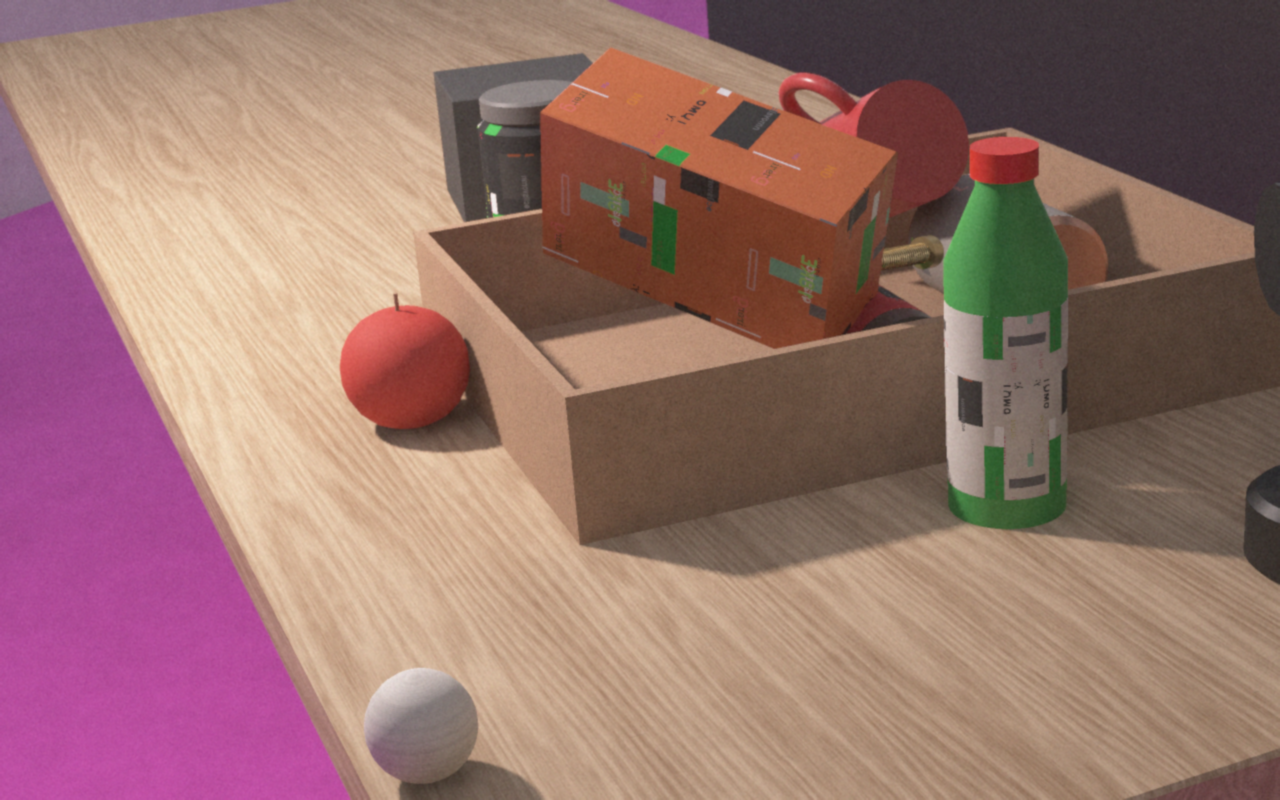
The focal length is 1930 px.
(1) What's the depth to the spot at (x=1080, y=305)? No need to be exact. Write numbers in words.
Solution: Ninety-six centimetres
(2) Is the spot at (x=689, y=671) or is the box near (x=714, y=201) the farther one from the camera?
Solution: The box near (x=714, y=201)
(3) Is the bolt near (x=915, y=254) more than 50 centimetres from where the picture was taken? (yes/no)
Solution: Yes
(4) Range to the bottle near (x=1006, y=346)? No need to be exact. Write numbers in words.
Solution: Eighty-five centimetres
(5) What's the distance from my viewpoint to the ball near (x=421, y=726)? No need to be exact. Write numbers in words.
Solution: Seventy-one centimetres
(6) Distance of the spot at (x=677, y=395) from the lens? No need to be exact. Write numbers in words.
Solution: Ninety centimetres
(7) Tell me the distance from the viewpoint to the spot at (x=926, y=300). No need to be exact. Write numbers in words.
Solution: One hundred eighteen centimetres
